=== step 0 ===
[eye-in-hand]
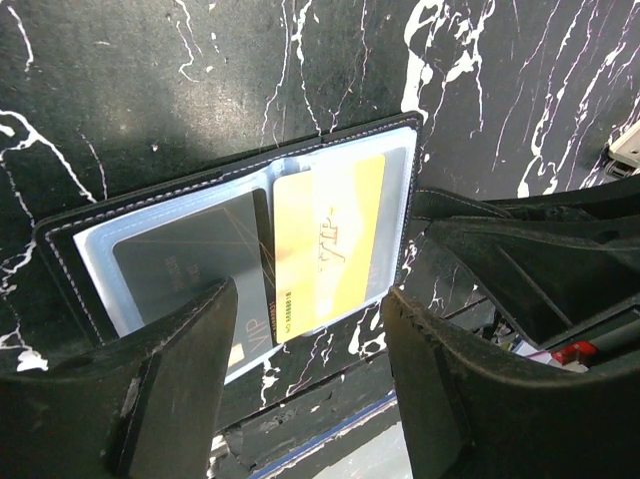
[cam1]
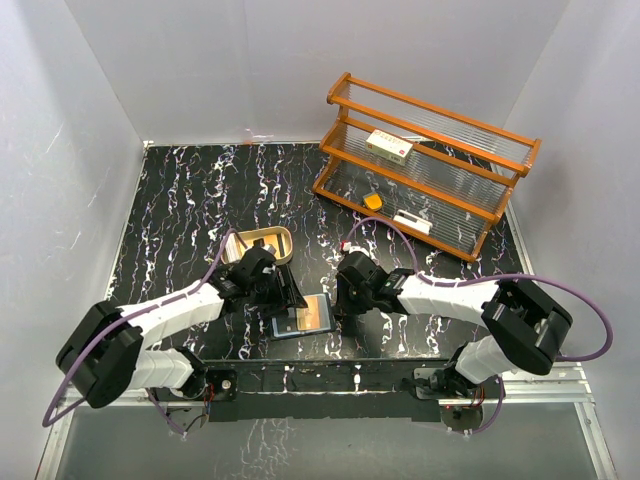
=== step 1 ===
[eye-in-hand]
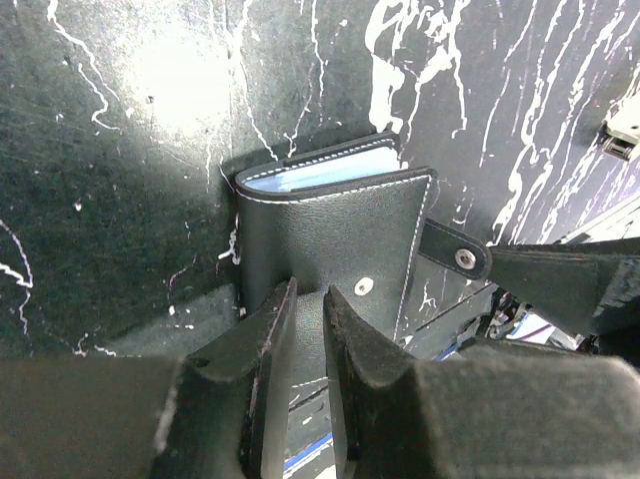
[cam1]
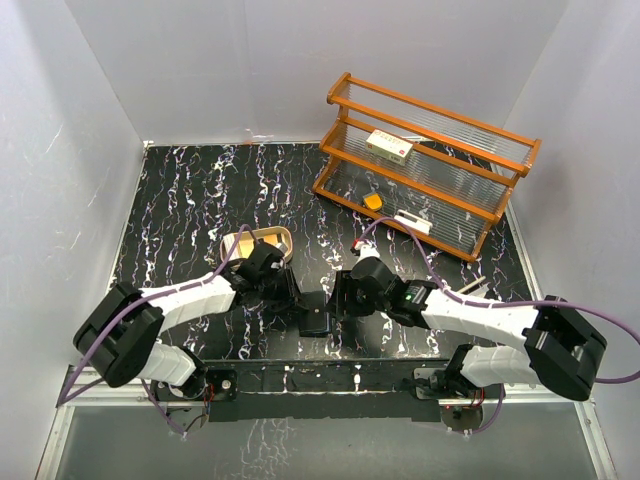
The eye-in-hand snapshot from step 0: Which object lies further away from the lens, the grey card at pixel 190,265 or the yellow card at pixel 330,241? yellow card
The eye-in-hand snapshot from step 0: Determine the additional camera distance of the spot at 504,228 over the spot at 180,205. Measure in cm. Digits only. 5.0
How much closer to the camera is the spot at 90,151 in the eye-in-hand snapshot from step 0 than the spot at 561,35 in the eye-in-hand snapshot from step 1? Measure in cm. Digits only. 10.0
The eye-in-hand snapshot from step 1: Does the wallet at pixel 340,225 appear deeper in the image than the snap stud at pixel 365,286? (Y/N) N
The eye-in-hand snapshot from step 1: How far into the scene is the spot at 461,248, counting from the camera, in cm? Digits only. 18.1
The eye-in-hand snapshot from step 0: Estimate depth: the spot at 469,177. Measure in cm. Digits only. 23.6
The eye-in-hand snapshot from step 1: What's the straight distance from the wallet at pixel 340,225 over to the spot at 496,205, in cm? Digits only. 17.5
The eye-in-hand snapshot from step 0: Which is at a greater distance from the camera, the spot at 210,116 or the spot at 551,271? spot at 551,271
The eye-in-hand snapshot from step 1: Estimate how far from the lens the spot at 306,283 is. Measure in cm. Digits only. 15.0
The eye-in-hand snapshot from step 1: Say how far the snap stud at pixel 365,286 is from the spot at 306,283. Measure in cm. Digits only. 3.0
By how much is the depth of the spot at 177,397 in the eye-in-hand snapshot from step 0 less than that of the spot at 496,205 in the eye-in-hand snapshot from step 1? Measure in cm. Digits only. 18.4
